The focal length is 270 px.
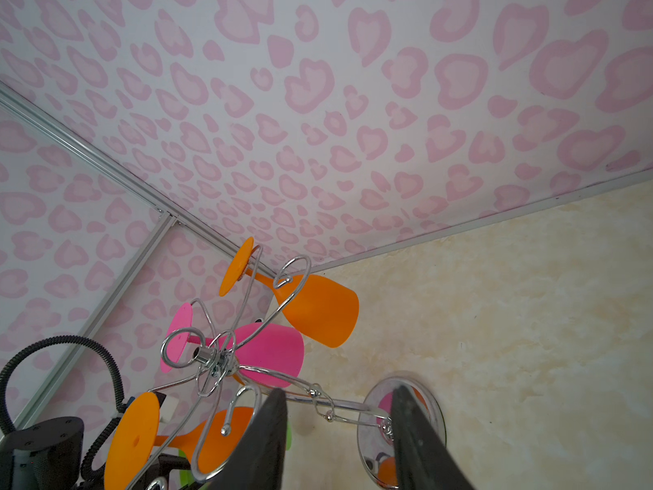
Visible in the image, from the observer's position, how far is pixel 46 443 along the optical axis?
30.8cm

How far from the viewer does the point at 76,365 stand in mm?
654

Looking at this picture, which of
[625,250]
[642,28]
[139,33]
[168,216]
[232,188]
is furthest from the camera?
[168,216]

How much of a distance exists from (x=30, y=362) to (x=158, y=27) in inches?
27.14

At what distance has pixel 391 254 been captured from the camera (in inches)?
25.51

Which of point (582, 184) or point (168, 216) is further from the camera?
point (168, 216)

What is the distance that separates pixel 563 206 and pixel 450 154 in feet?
0.627

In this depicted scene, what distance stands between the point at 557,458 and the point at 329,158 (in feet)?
1.719

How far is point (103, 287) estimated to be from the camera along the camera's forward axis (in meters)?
0.716

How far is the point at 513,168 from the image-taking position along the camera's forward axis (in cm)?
44.8

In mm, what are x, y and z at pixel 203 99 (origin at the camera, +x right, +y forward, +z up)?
(-236, 535, 261)

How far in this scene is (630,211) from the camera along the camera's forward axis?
35.9cm

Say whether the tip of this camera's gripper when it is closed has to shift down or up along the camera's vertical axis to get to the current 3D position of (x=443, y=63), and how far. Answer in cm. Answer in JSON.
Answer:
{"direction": "up", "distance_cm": 28.2}

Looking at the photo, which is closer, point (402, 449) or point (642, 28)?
point (402, 449)

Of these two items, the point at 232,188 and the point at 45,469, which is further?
the point at 232,188

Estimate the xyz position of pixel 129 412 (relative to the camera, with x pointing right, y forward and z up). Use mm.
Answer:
(-200, 285, -159)

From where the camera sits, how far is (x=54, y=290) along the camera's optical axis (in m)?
0.656

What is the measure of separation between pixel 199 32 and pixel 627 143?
2.139 feet

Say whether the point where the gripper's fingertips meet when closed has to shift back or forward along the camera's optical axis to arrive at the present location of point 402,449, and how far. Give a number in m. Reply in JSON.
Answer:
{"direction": "back", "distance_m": 0.020}

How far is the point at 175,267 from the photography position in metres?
0.837

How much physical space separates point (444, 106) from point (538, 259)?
0.262 meters

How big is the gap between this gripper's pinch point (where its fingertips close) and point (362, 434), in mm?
426

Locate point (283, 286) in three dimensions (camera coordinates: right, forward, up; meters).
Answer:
(-0.055, 0.354, -0.050)

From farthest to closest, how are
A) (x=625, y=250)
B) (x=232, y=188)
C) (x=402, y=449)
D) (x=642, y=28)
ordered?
(x=232, y=188) > (x=625, y=250) > (x=642, y=28) > (x=402, y=449)

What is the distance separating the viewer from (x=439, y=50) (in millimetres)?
359

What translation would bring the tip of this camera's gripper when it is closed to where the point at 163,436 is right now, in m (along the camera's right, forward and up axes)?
(-0.157, 0.172, -0.120)

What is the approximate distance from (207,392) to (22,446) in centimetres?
23.0
